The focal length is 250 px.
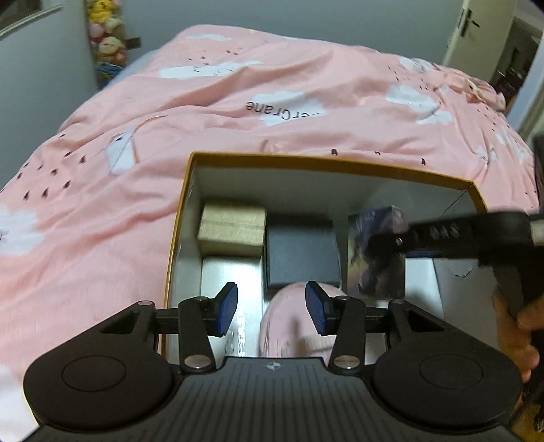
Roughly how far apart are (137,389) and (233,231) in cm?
17.7

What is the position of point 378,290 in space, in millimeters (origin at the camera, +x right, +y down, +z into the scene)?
(91, 54, 201)

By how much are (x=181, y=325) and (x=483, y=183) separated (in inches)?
20.26

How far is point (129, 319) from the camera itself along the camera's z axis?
8.0 cm

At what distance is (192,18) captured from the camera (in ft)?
3.976

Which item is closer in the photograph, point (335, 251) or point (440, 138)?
point (335, 251)

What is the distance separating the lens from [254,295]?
0.726 feet

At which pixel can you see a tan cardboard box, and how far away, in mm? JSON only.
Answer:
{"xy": [233, 229], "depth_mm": 220}

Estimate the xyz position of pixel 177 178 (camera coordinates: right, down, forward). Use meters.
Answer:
(-0.103, -0.054, 0.260)

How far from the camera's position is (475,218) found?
4.40 inches

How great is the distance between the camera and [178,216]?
0.157 meters

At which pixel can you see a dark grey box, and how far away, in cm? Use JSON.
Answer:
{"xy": [301, 251], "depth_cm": 24.5}

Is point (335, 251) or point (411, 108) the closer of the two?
point (335, 251)

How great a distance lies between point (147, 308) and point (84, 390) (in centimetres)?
4.9

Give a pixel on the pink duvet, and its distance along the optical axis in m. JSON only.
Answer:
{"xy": [237, 101], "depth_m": 0.400}

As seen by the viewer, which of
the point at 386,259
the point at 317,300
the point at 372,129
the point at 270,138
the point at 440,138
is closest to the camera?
the point at 317,300

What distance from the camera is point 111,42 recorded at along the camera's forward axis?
1.090m

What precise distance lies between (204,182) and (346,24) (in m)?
1.799

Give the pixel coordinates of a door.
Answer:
(476, 30)

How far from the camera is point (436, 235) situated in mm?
139

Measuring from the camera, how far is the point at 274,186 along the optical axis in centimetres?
22.4
